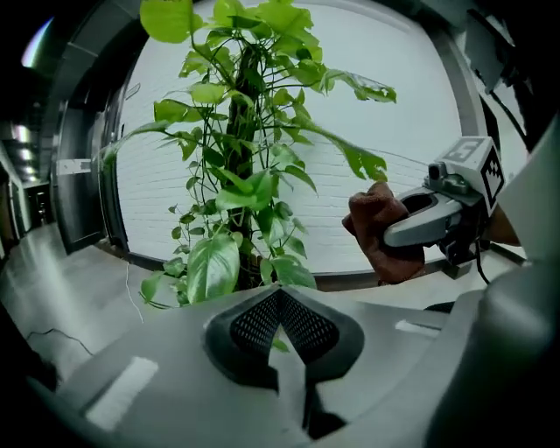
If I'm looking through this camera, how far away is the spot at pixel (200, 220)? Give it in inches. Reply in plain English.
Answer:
The distance from the camera to the spot at pixel (200, 220) is 31.2 inches.
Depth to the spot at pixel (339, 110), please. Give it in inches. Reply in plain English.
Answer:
The camera sees the spot at pixel (339, 110) at a depth of 23.9 inches.
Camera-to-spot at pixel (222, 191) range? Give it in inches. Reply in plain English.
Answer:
Relative to the camera, the spot at pixel (222, 191) sits at a depth of 9.6 inches.
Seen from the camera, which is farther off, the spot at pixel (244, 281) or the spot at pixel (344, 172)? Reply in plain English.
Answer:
For the spot at pixel (244, 281) versus the spot at pixel (344, 172), the deeper object is the spot at pixel (344, 172).
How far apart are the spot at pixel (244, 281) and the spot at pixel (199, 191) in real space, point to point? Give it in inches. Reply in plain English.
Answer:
The spot at pixel (244, 281) and the spot at pixel (199, 191) are 25.7 inches apart.
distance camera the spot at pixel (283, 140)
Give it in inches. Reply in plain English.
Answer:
Along the camera's viewing axis, the spot at pixel (283, 140) is 26.8 inches out.
